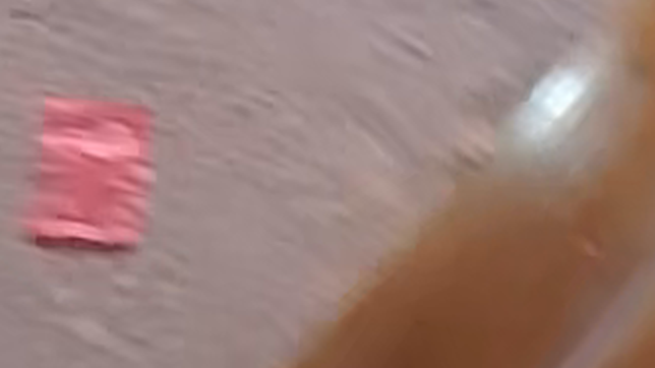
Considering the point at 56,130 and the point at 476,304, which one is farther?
the point at 56,130

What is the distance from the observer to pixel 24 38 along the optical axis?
1.81 metres

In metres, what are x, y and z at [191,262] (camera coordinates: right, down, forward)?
(-0.156, 0.090, 1.673)

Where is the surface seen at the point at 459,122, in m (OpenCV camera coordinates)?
(0.162, -0.075, 1.771)

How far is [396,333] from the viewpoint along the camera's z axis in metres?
0.64

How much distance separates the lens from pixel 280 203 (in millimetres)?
1714

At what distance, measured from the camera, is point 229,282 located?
166.0cm

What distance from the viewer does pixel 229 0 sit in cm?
185.5

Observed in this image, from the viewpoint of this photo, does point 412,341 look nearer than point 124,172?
Yes

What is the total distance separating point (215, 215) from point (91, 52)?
27.9 centimetres

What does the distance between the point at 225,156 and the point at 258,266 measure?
0.16 m

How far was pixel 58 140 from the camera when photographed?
68.25 inches

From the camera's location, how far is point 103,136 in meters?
1.73

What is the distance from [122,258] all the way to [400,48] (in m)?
0.45

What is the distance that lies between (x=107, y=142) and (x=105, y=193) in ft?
0.22

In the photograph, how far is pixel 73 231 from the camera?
1.68 m

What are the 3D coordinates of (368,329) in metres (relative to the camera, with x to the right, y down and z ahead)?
(0.018, 0.064, 0.638)

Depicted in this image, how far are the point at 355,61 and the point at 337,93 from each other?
58 mm

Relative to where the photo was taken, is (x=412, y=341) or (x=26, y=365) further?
(x=26, y=365)

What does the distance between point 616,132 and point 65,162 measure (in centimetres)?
112.7

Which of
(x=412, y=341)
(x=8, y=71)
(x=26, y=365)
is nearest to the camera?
(x=412, y=341)

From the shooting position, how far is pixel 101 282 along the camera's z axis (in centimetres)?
166.0

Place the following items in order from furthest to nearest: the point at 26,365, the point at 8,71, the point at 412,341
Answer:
the point at 8,71, the point at 26,365, the point at 412,341
